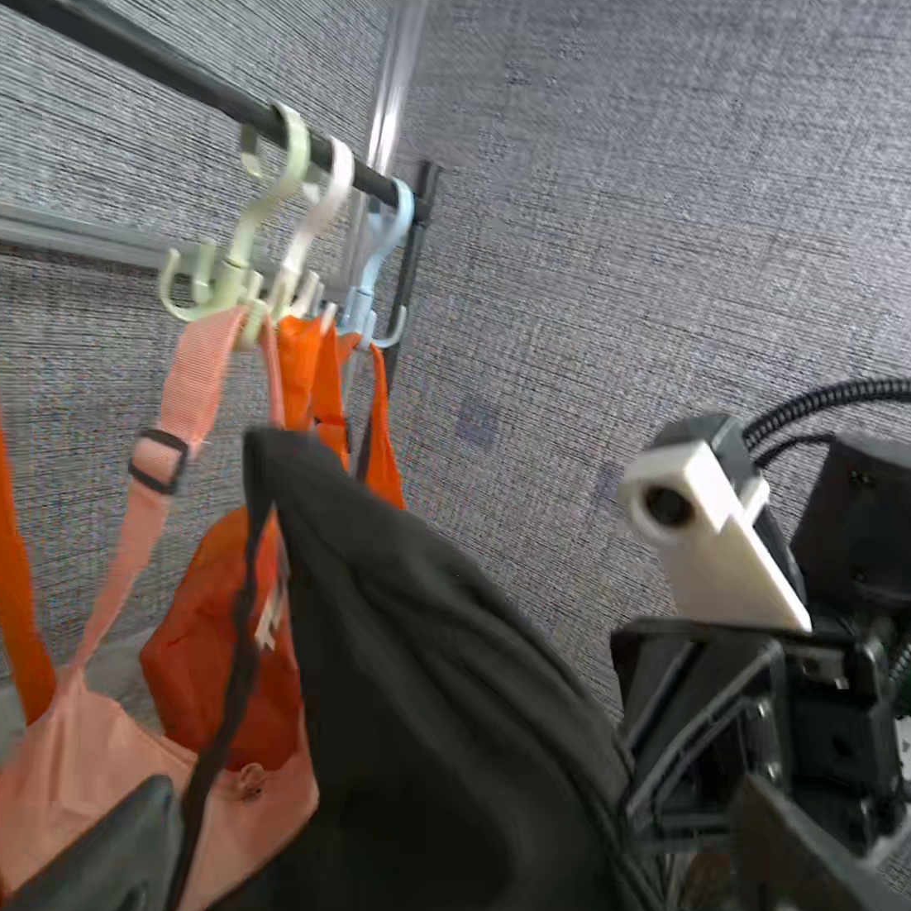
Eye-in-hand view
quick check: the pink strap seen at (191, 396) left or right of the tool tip left
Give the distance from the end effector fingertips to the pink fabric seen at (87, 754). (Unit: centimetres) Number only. 32.4
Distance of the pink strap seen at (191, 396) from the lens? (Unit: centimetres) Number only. 31.5
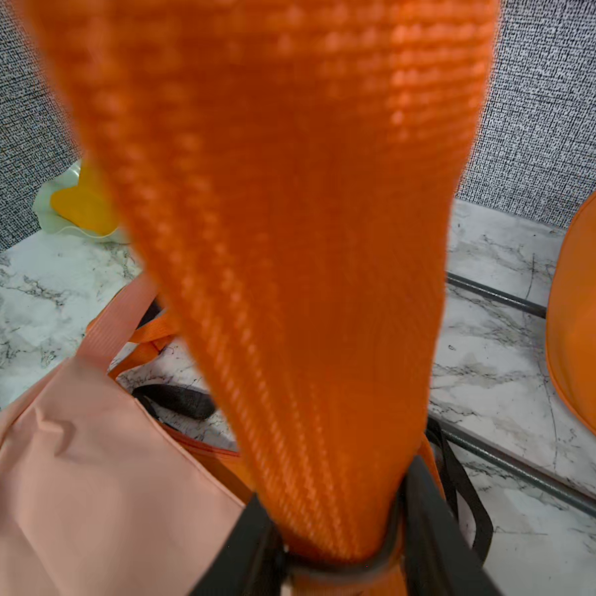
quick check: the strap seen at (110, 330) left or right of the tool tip left
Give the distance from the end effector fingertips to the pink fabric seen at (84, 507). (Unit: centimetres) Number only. 22.5
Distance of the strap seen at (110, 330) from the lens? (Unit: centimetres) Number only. 35.1
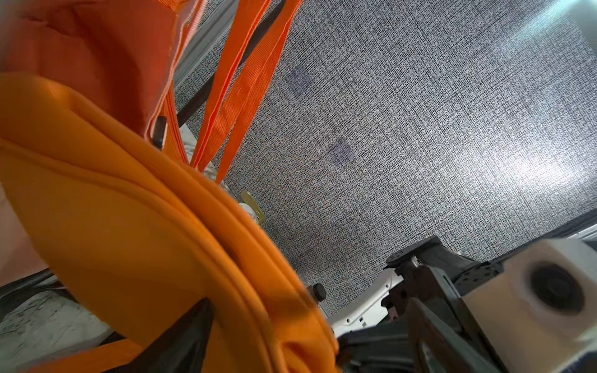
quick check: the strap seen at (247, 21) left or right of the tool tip left
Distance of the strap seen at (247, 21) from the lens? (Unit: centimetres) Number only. 21.1
